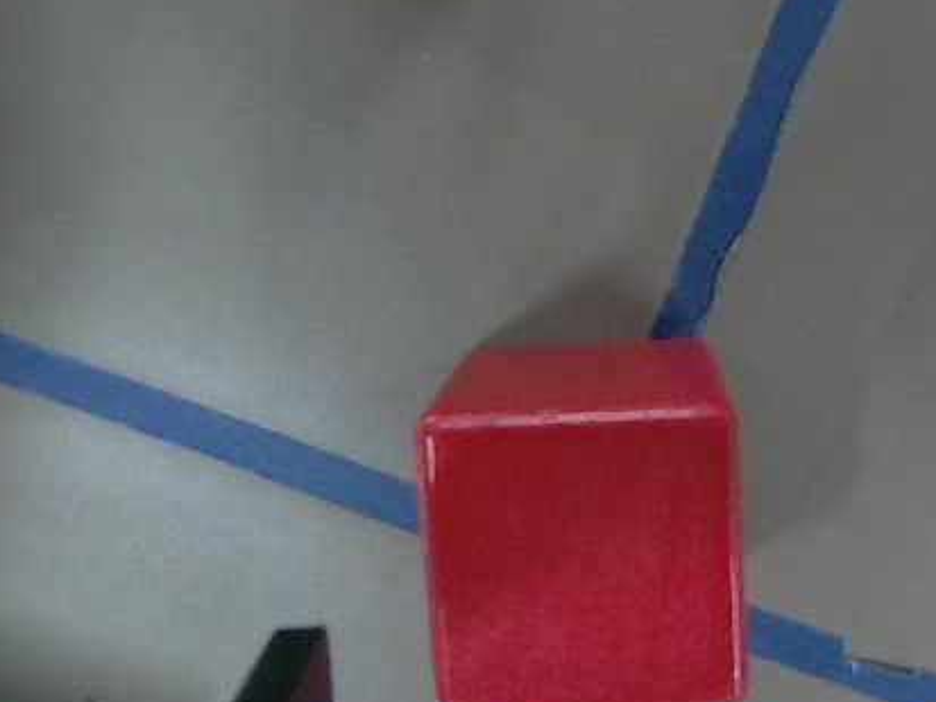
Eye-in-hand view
Distance between end-effector fingertips and the red block?
=> The gap is 0.029 meters.
